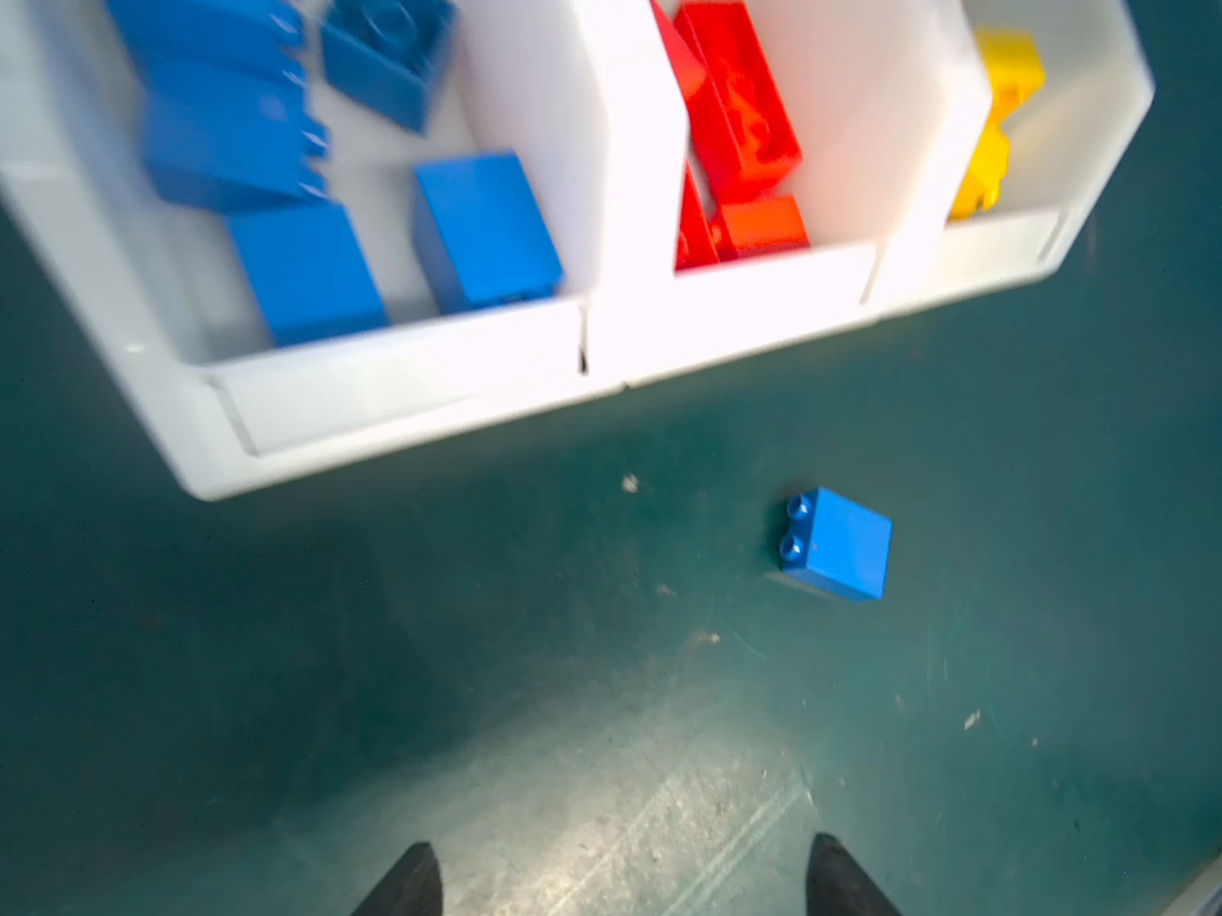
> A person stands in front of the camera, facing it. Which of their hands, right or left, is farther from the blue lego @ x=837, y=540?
Right.
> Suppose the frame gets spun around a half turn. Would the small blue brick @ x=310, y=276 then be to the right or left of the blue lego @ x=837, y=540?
Right.
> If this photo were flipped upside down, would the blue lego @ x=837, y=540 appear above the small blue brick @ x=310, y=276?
Yes.
